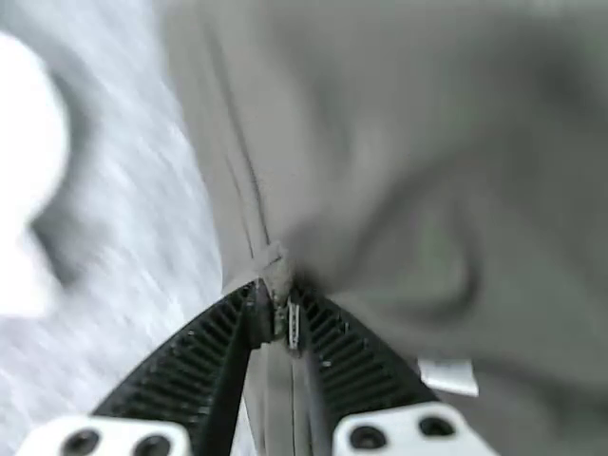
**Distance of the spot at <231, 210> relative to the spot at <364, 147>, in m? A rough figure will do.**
~0.05 m

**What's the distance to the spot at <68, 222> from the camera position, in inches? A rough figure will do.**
~7 in

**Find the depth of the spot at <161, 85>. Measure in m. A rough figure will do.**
~0.16 m

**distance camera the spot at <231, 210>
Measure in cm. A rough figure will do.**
~16 cm

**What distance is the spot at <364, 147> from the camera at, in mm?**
~151 mm

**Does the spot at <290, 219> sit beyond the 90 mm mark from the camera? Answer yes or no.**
Yes

